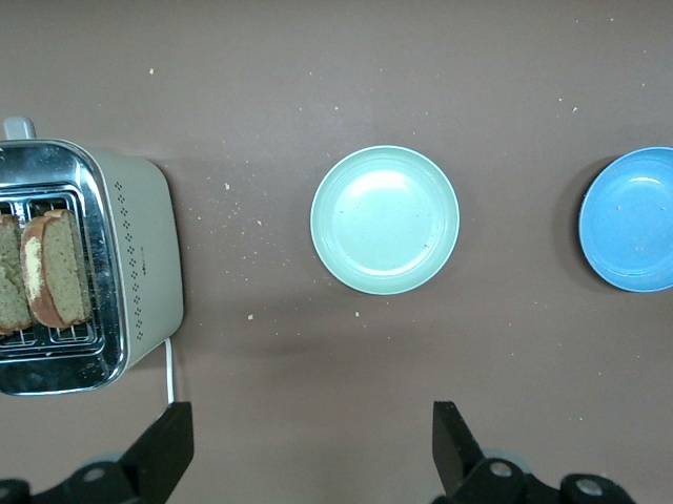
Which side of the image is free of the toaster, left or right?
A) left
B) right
B) right
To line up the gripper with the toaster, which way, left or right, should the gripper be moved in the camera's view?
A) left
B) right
A) left
